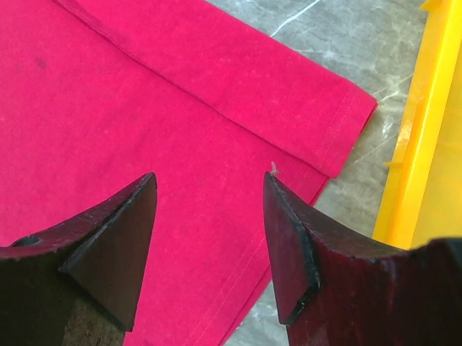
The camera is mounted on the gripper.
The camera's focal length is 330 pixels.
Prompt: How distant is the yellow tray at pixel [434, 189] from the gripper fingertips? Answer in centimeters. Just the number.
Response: 20.1

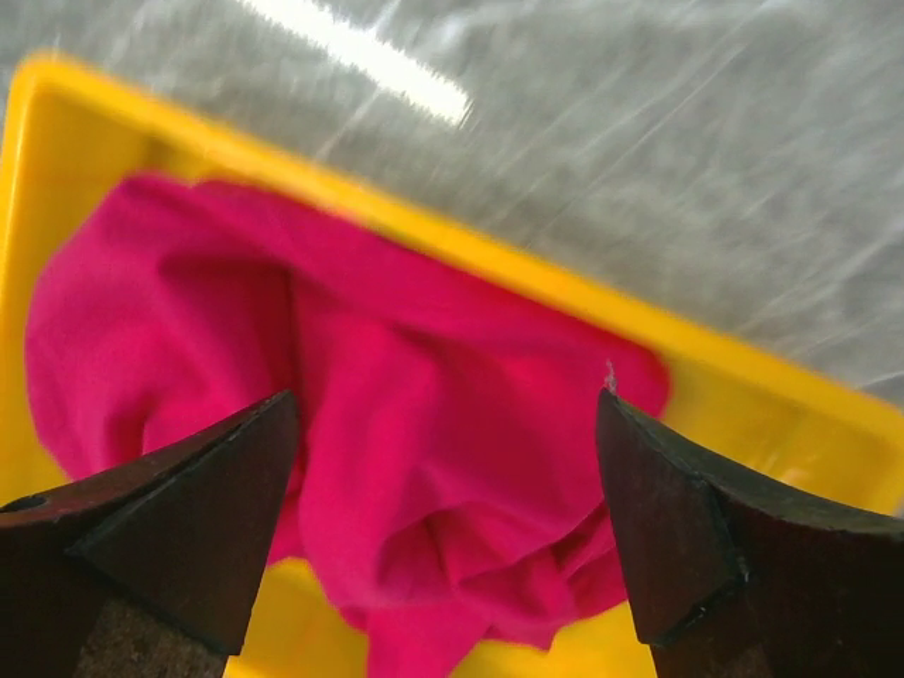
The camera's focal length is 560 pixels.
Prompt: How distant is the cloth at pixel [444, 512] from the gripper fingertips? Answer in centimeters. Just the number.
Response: 9.1

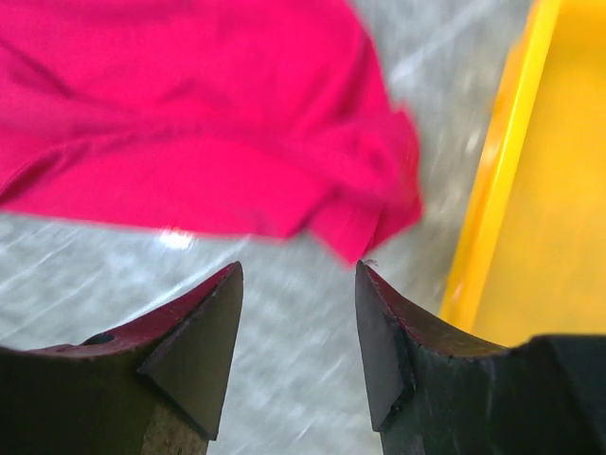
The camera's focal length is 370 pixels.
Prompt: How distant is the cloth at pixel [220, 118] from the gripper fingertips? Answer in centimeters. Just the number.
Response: 15.4

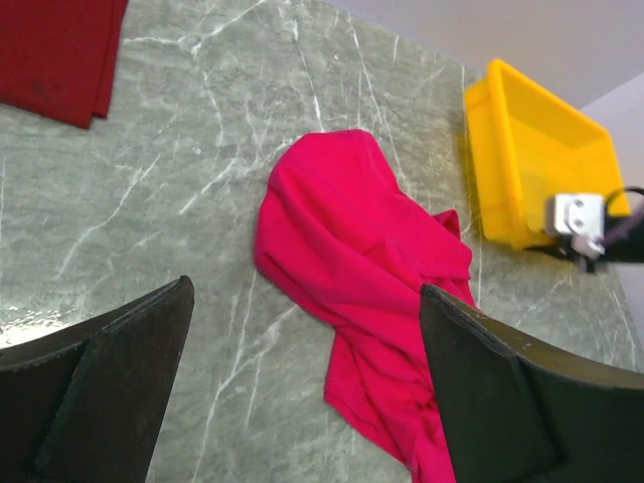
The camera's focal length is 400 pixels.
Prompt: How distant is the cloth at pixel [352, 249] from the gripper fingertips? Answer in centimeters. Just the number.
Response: 20.2

